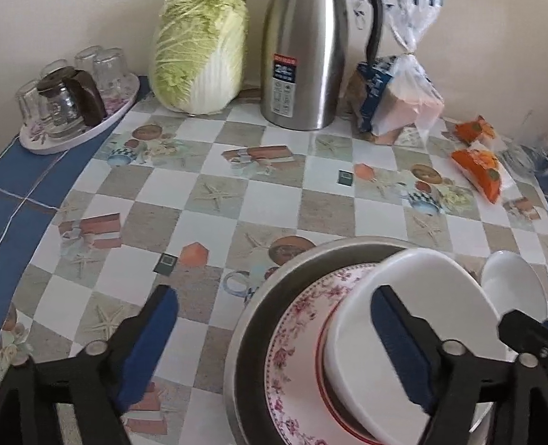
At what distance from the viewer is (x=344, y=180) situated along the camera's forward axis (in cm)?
36.8

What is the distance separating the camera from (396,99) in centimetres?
33.7

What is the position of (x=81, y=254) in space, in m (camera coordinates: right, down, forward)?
(-0.222, 0.040, 0.282)

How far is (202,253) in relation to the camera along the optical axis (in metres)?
0.297

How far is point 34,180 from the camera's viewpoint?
0.344 metres

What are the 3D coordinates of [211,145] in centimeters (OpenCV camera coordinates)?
(-8.9, -10.8, 39.7)

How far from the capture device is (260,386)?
0.176 metres

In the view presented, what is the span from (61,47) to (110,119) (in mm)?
340

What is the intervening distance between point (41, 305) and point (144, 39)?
0.516 m

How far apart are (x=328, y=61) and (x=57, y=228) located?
1.394 feet

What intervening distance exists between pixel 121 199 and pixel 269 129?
0.785 ft

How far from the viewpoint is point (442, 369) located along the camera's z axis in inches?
2.59

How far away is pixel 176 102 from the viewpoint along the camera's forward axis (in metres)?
0.393

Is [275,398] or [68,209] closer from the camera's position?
[275,398]

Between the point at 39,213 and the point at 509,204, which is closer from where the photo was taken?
the point at 39,213

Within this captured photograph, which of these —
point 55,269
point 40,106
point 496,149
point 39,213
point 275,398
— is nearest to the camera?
point 275,398

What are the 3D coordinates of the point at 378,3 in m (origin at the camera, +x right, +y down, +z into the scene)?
(0.129, -0.266, 0.264)

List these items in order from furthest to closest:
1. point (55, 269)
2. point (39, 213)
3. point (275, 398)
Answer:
point (39, 213)
point (55, 269)
point (275, 398)

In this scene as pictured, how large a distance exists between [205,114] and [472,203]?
1.450 ft

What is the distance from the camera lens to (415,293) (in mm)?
162

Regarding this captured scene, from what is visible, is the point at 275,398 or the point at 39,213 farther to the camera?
the point at 39,213

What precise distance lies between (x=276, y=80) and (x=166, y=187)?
21.1 centimetres

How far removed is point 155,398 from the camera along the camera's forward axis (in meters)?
0.207
